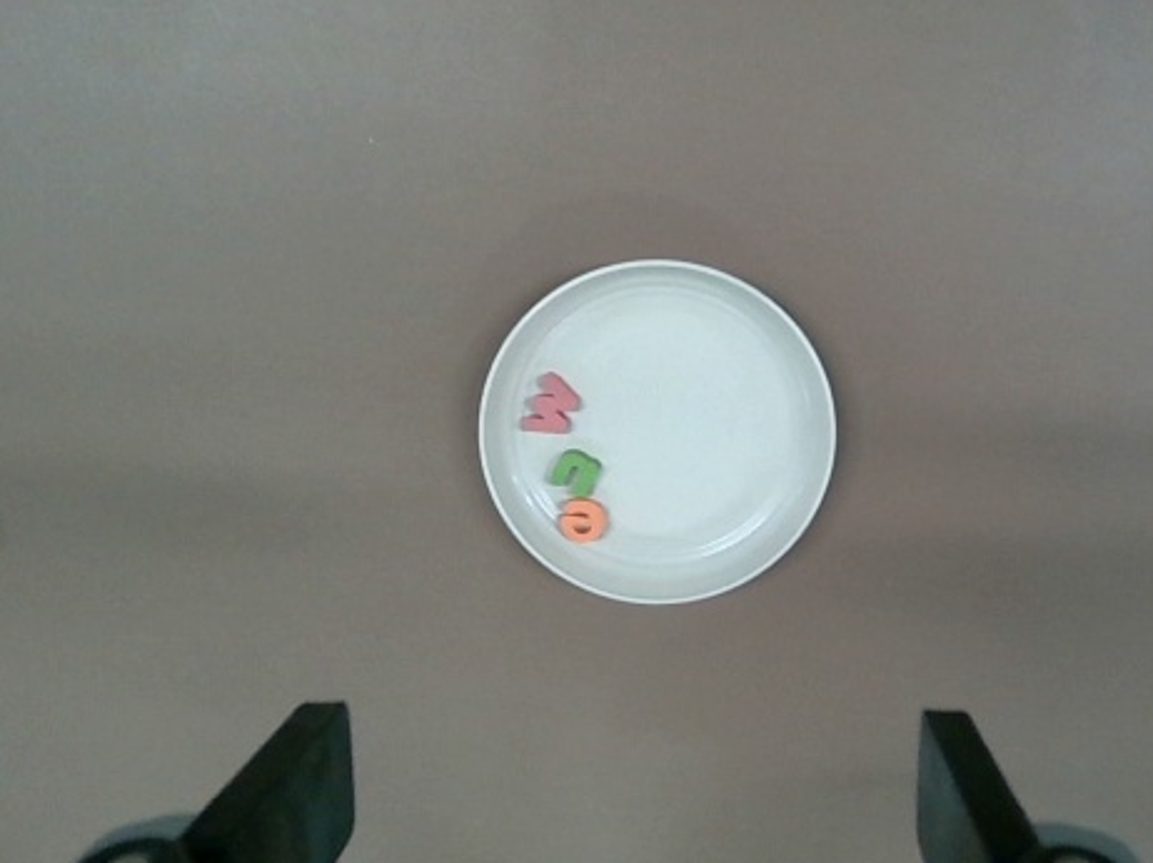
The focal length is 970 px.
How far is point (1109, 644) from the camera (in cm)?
59.3
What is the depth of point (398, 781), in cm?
60.8
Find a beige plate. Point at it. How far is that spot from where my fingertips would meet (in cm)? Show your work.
Where the fingertips would meet: pixel (643, 731), depth ≈ 16.4 cm
Beige plate: pixel (712, 417), depth ≈ 55.8 cm
Forward = object depth - fingertip depth = 55.8 - 16.4 = 39.4 cm
Right of the fingertips ≈ 1.4 cm
Down from the fingertips ≈ -3.8 cm
Straight-line distance = √(forward² + right² + down²) = √(39.4² + 1.4² + (-3.8)²) = 39.6 cm
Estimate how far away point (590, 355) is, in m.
0.55
